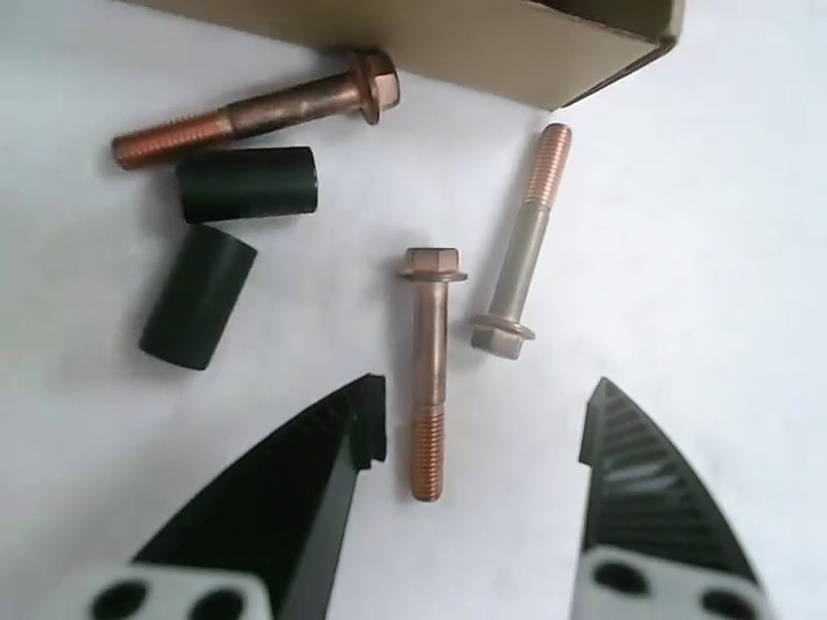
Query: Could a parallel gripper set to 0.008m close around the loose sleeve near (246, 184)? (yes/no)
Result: no
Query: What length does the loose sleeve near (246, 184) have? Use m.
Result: 0.035m
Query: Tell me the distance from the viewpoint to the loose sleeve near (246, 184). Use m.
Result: 0.155m
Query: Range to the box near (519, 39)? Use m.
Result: 0.154m
